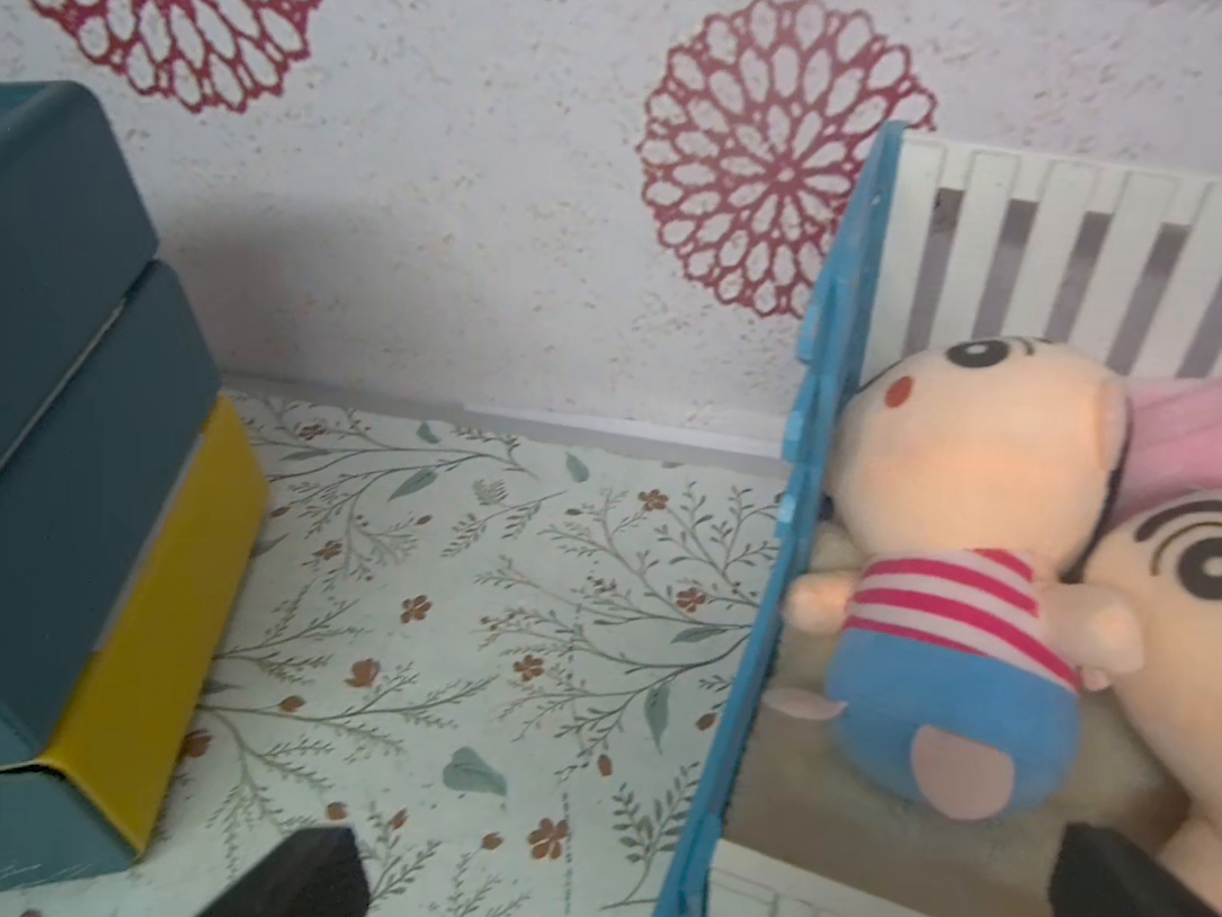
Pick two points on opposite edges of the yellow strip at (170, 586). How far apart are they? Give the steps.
Real size ≈ 19.3 cm
Opposite edges: (93, 803), (233, 410)
Size in pixels = √((233 − 93)² + (803 − 410)²) = 417 px
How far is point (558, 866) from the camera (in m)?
0.31
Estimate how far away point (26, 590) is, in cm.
26.0
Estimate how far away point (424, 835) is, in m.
0.32
